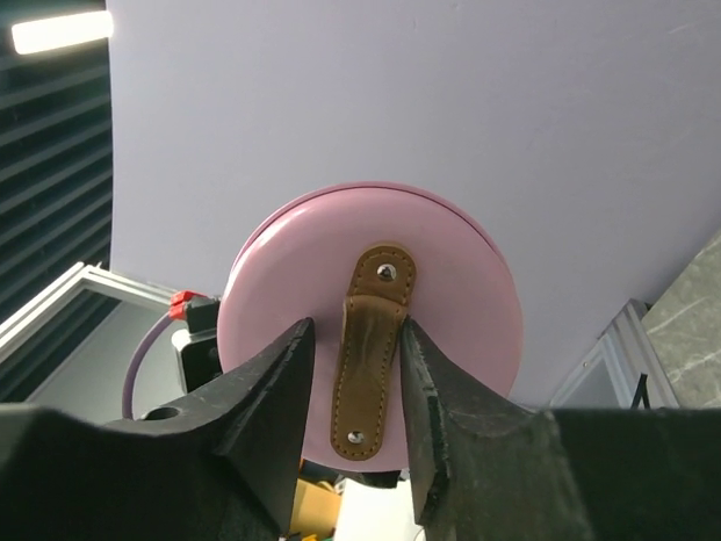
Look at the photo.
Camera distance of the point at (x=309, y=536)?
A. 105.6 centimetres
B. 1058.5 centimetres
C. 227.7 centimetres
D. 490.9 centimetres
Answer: C
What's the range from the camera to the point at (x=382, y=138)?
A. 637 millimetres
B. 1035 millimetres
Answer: A
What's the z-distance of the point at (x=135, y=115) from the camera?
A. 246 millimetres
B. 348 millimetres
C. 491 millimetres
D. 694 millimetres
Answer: D
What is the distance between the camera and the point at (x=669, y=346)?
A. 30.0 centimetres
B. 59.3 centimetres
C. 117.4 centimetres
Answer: B
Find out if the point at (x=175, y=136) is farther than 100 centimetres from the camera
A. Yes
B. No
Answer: B
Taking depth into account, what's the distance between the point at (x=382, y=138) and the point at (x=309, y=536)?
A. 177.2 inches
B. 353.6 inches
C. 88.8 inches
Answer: C
